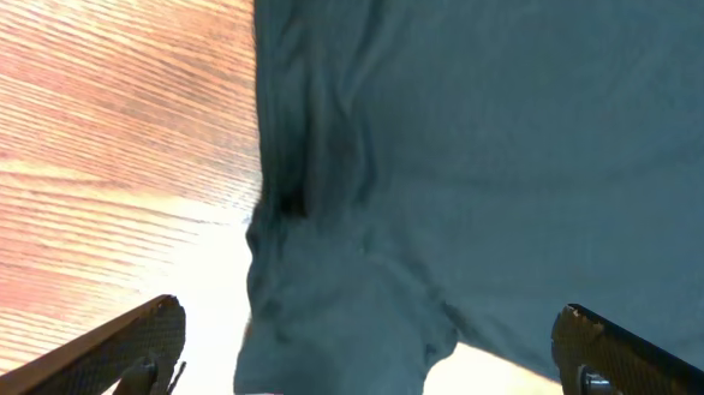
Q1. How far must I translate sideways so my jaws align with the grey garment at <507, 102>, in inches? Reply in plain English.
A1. Measured sideways from the fingers, the position of the grey garment at <507, 102> is 3.6 in right.

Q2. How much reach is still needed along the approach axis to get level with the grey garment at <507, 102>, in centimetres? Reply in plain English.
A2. Projected onto the approach axis, the distance from the fingertips to the grey garment at <507, 102> comes to 18.3 cm.

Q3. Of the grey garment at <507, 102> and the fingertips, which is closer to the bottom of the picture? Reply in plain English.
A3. The fingertips are nearer the bottom of the picture than the grey garment at <507, 102>.

